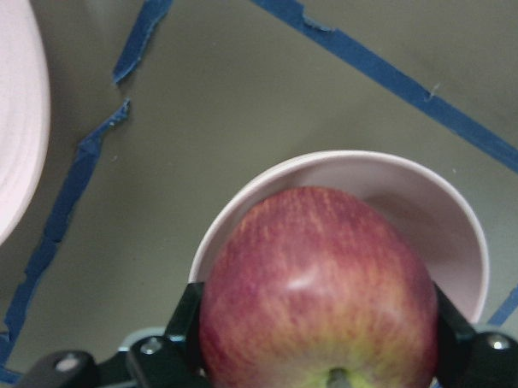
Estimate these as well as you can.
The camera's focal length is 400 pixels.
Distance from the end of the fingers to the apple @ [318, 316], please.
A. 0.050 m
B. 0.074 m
A.
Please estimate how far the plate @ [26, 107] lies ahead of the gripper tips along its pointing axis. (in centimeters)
1.1 cm
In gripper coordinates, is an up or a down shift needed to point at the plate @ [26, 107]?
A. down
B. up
B.
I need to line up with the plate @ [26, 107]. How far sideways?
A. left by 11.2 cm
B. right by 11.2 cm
A.
